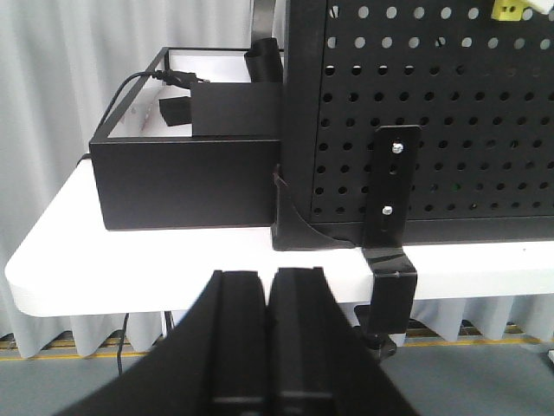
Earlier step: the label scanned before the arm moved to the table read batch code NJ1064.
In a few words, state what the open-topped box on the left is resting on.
On the white table.
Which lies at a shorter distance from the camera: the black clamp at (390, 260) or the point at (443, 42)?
The point at (443, 42).
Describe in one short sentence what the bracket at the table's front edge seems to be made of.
The bracket seems to be made of metal.
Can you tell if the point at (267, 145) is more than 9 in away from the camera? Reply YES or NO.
YES.
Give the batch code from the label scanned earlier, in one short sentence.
The batch code scanned earlier was NJ1064.
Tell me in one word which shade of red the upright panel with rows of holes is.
Black
